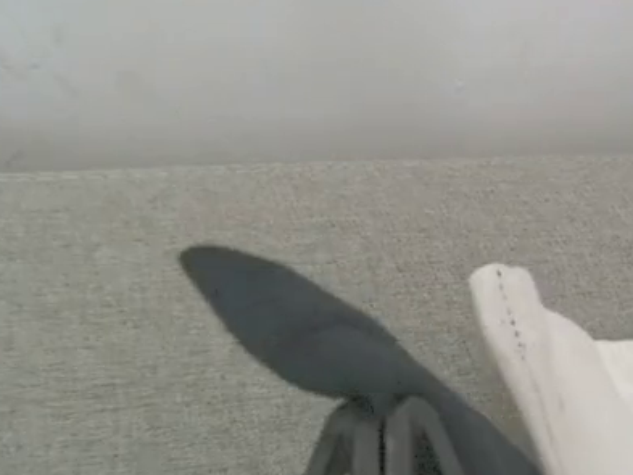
Operator: If I drew a straight line from the spot at pixel <49, 60> to the spot at pixel <503, 348>, how long would it be in millimeters? Leave out the unit.
Robot: 213
Operator: How much distance separates the camera from the spot at pixel <145, 39> in millimeters? Leave out the unit.
Robot: 321
Operator: I'm trying to figure out if the spot at pixel <110, 359> or the spot at pixel <564, 87> is closer to the camera. Which?
Robot: spot at pixel <110, 359>
